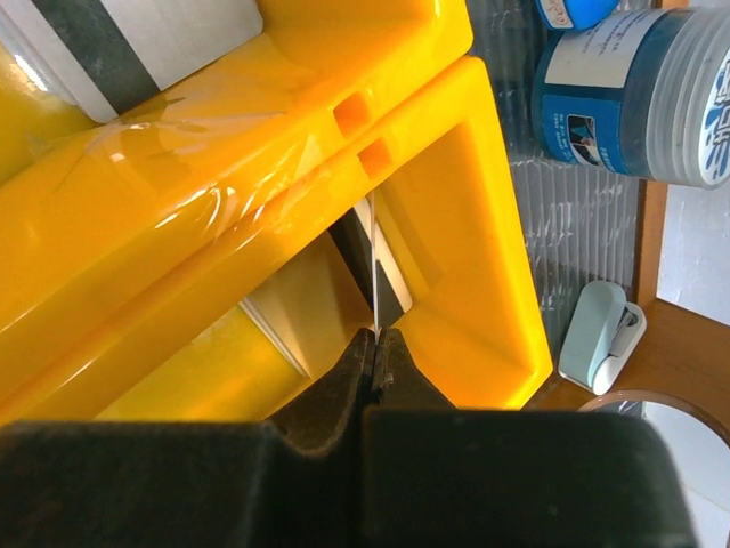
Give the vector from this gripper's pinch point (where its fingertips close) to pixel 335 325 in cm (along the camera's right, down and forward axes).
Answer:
(-1.5, 0.1, 4.8)

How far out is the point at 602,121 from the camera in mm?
185

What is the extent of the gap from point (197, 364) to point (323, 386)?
0.092m

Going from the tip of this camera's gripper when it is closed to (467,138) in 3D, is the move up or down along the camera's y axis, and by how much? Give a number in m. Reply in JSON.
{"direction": "up", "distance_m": 0.050}

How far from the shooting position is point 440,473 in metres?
0.030

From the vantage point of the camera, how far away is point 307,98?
3.66 inches

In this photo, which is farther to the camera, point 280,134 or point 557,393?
point 557,393

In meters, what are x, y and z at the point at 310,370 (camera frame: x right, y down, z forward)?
(-0.021, 0.038, 0.198)

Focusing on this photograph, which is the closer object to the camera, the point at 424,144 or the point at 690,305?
the point at 424,144

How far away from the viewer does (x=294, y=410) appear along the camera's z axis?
83mm

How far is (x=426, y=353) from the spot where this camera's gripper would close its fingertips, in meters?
0.044

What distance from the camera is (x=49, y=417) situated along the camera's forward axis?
3.30 inches

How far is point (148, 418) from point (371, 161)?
0.121m

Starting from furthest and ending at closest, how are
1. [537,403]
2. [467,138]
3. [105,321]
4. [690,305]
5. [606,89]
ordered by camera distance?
1. [690,305]
2. [537,403]
3. [606,89]
4. [467,138]
5. [105,321]

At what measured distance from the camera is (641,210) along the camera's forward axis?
1.007 feet

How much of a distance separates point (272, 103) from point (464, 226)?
0.211 feet

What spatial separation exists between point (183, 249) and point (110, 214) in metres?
0.015

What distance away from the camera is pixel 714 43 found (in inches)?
6.10

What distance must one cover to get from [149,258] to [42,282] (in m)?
0.016

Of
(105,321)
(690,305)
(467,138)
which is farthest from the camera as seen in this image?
(690,305)

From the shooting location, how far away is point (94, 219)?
0.091 m

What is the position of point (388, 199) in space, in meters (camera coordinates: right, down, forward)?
(0.008, -0.024, 0.161)

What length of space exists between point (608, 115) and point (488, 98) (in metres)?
0.101

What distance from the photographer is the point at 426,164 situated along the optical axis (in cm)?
13.2

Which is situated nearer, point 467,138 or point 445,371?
point 467,138

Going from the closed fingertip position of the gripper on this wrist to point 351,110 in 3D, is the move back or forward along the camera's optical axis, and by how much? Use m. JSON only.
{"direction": "back", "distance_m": 0.053}

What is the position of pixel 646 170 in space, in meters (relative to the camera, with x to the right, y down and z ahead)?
(0.111, -0.041, 0.187)
